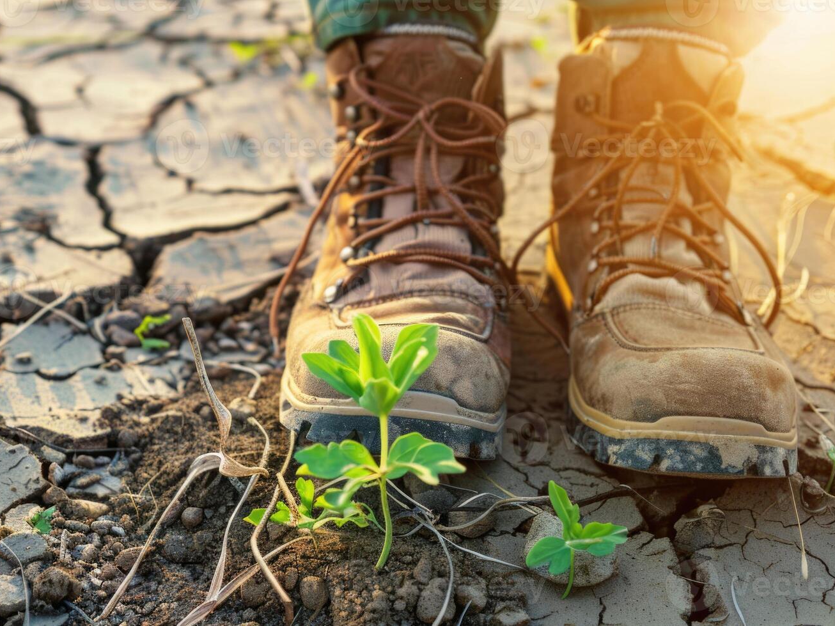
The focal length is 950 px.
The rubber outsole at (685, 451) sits 42.6 cm from the camera.
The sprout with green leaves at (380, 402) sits 38.2 cm from the camera.
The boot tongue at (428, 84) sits 52.8 cm from the camera.
